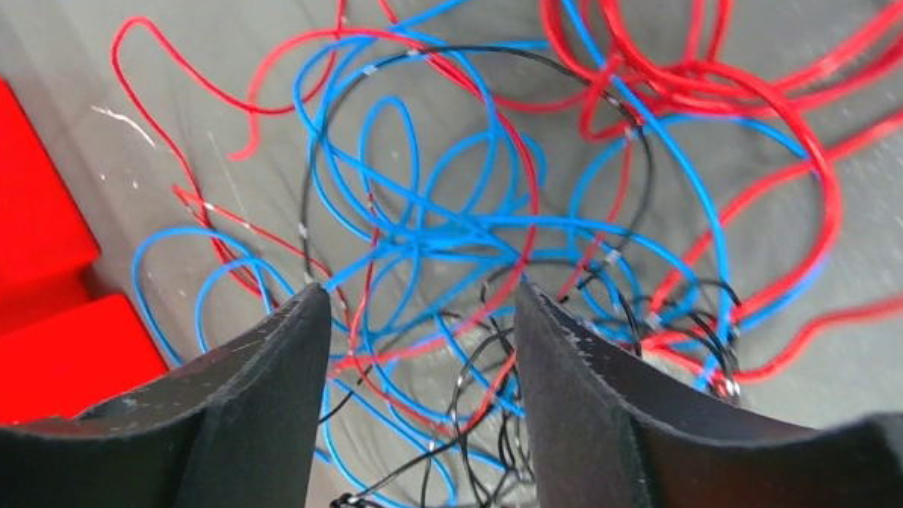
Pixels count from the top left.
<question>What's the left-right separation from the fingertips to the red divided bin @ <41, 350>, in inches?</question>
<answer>My estimate is 6.3 in to the left.</answer>
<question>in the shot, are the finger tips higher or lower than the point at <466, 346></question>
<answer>The finger tips are higher in the shot.</answer>
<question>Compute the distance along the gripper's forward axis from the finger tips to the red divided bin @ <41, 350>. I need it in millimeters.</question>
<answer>That'd be 33 mm.</answer>
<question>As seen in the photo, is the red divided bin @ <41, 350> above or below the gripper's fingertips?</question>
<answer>In the photo, the red divided bin @ <41, 350> is below the gripper's fingertips.</answer>
